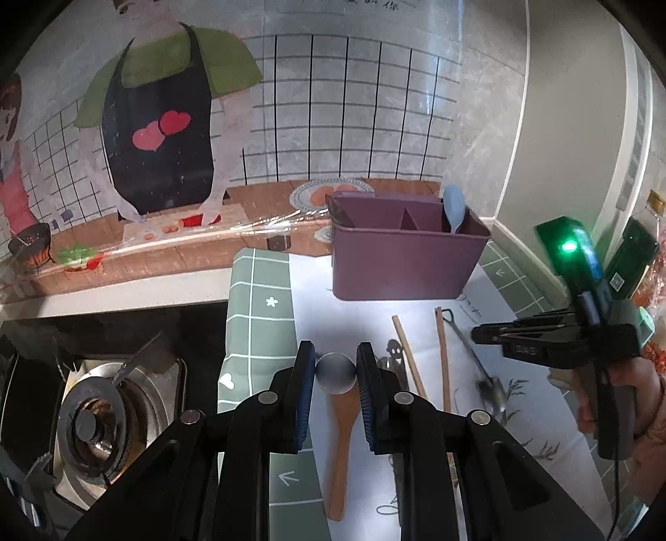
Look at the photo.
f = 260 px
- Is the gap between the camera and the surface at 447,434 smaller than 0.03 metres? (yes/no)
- no
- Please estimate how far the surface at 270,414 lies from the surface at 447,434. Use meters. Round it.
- Estimated: 0.06 metres.
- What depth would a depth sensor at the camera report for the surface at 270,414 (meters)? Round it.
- About 0.07 metres.
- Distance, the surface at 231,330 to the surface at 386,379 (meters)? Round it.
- ~0.20 metres
